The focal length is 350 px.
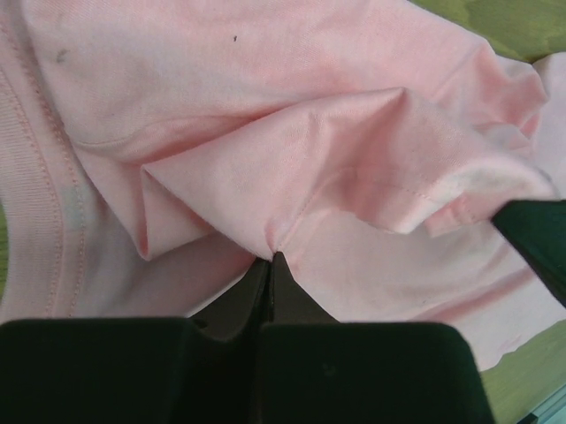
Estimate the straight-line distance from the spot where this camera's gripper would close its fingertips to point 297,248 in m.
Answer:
0.034

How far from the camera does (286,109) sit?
143 millimetres

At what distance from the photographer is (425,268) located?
255 mm

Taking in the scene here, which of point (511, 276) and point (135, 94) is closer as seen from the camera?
point (135, 94)

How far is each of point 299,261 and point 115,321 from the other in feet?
0.507

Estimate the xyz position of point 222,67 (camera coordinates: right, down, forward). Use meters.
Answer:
(-0.024, -0.056, 0.130)

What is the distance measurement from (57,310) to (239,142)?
0.093m

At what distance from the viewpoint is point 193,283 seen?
0.155 meters

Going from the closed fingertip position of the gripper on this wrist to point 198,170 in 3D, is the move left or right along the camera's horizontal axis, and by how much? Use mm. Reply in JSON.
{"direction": "left", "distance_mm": 25}

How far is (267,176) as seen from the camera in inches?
5.45

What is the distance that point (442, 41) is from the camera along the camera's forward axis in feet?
0.634

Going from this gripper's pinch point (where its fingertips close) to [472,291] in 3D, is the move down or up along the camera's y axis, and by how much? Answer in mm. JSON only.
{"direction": "down", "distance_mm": 50}

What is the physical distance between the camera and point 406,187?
142mm

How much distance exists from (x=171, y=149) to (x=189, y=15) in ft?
0.154

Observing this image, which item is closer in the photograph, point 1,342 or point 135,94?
point 1,342

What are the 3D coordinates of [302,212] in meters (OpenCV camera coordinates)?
(0.008, -0.002, 0.164)

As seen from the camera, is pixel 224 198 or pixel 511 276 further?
pixel 511 276

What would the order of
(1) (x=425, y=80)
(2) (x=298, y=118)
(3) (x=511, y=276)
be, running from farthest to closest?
(3) (x=511, y=276) → (1) (x=425, y=80) → (2) (x=298, y=118)

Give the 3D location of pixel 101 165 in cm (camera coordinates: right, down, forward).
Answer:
(-6.4, -1.8, 11.8)

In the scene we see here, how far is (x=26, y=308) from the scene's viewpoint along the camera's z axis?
0.403 ft

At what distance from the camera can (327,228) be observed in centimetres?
18.9

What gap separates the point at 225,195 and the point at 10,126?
2.77 inches

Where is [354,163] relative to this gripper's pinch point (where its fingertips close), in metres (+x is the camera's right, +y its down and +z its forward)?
(0.038, -0.041, 0.013)

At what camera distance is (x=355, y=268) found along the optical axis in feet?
0.701

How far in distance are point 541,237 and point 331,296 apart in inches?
4.34

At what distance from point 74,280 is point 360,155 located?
129mm

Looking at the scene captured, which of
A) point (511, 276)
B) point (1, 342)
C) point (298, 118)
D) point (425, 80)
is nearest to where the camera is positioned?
point (1, 342)
